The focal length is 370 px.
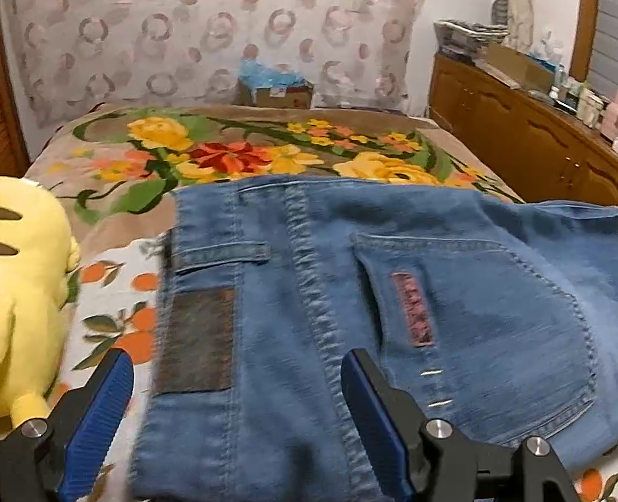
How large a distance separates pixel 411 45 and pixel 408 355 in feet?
7.140

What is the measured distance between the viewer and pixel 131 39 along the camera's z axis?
4.741 ft

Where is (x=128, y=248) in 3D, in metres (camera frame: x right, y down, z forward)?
(-0.131, -0.002, 0.248)

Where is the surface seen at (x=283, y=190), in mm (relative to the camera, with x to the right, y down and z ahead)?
(-16, -40, 242)

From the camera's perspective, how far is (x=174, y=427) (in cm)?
13.9

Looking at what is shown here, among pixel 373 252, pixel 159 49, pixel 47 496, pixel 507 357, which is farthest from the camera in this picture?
pixel 159 49

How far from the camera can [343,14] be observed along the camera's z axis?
167.0 cm

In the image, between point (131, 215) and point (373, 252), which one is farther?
point (131, 215)

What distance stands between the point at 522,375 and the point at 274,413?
0.442 feet

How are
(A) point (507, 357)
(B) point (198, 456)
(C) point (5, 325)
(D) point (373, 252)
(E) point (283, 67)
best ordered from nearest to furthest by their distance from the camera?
(B) point (198, 456)
(A) point (507, 357)
(D) point (373, 252)
(C) point (5, 325)
(E) point (283, 67)

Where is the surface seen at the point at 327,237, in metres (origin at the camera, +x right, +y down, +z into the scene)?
(0.011, -0.008, 0.226)

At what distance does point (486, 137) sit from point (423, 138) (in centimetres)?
68.2

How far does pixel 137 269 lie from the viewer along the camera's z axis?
0.234m

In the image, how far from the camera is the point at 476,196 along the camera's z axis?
0.272 meters

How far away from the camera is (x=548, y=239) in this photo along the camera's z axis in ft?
1.016

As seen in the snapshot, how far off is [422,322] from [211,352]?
4.50 inches

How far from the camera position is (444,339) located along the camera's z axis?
7.58 inches

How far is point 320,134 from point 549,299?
3.413ft

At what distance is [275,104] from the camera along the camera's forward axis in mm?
1662

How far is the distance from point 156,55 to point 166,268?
5.754 ft

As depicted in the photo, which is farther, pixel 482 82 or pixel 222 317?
pixel 482 82

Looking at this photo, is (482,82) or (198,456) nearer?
(198,456)

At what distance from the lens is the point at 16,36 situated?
1.183 m
